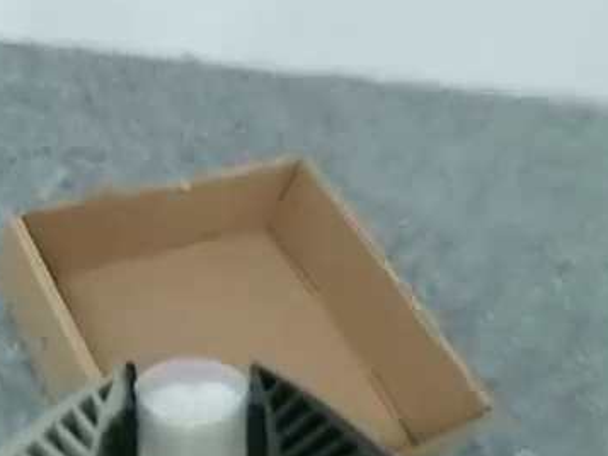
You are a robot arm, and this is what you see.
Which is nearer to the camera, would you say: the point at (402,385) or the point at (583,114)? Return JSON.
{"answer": "point at (402,385)"}
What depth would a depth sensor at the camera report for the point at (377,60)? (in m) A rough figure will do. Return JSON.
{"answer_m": 0.65}
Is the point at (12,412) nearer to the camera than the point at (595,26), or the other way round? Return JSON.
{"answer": "point at (12,412)"}
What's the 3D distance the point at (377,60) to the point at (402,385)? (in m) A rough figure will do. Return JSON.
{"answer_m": 0.32}
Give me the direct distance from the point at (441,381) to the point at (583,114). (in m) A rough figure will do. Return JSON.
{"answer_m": 0.38}
